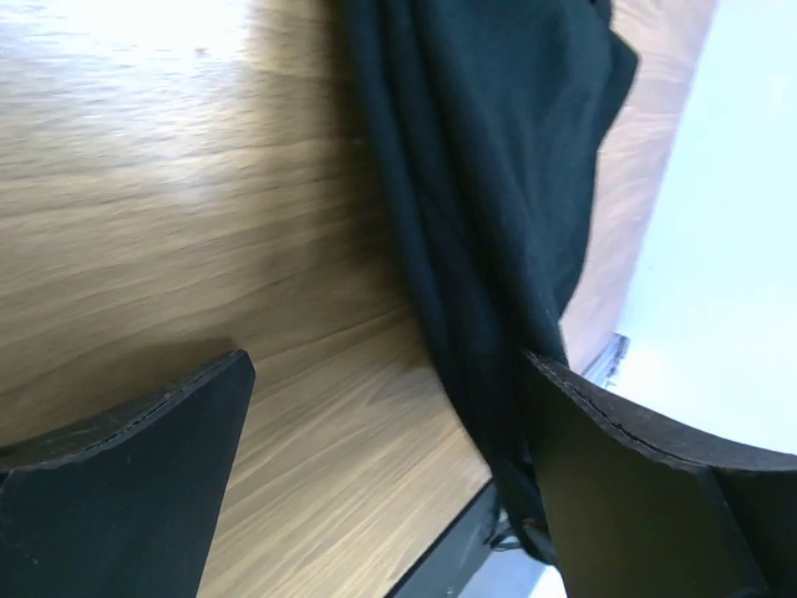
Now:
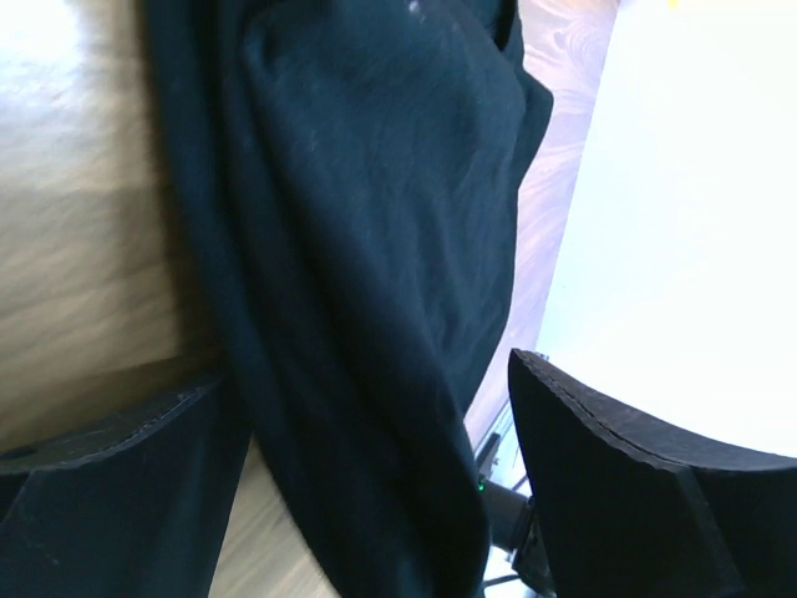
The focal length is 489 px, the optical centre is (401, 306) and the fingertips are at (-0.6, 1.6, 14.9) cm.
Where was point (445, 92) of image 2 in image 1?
[541, 14]
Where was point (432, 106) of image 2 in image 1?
[530, 27]
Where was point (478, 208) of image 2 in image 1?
[560, 151]
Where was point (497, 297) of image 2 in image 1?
[572, 250]
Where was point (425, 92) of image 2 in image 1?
[525, 12]
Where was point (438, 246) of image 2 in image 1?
[524, 173]
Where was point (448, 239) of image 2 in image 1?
[534, 171]
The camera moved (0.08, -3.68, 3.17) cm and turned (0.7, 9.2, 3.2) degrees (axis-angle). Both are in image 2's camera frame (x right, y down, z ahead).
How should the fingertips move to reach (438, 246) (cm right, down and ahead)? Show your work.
Same point in image 1: (524, 173)
Lens distortion: small
Without the rotation = (524, 173) rotated by (-0.7, -9.2, -3.2) degrees = (436, 178)
Parallax in y = 178 - 246 = -68 px
Pixels from centre = 178 - 306 = -128 px
Depth = (focal length * move down - pixels from centre * move ahead) / parallax = (489 * (-3.68) - (-128) * 3.17) / (-68) = (-1799.52 - (-405.76)) / (-68) = -1393.76 / (-68) = 20.5 cm
Right of the camera = (x - centre x) * depth / focal length = (438 - 401) * 20.5 / 489 = 1.6 cm
Down from the camera = (y - centre y) * depth / focal length = (246 - 306) * 20.5 / 489 = -2.5 cm
Offset = (right, down, depth) - fingertips = (1.6, -2.5, 20.5) - (-0.6, 1.6, 14.9) = (2.2, -4.1, 5.6) cm
If I closed now, would that point be between the fingertips? no
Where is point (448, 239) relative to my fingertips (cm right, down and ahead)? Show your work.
Same point in image 1: (534, 171)
Lens distortion: small
Without the rotation = (534, 171) rotated by (-0.7, -9.2, -3.2) degrees = (445, 176)
Parallax in y = 176 - 239 = -63 px
Pixels from centre = 176 - 306 = -130 px
Depth = (focal length * move down - pixels from centre * move ahead) / parallax = (489 * (-3.68) - (-130) * 3.17) / (-63) = (-1799.52 - (-412.1)) / (-63) = -1387.42 / (-63) = 22.0 cm
Right of the camera = (x - centre x) * depth / focal length = (448 - 401) * 22.0 / 489 = 2.1 cm
Down from the camera = (y - centre y) * depth / focal length = (239 - 306) * 22.0 / 489 = -3.0 cm
Offset = (right, down, depth) - fingertips = (2.1, -3.0, 22.0) - (-0.6, 1.6, 14.9) = (2.7, -4.6, 7.1) cm
If I closed now, would that point be between the fingertips? no
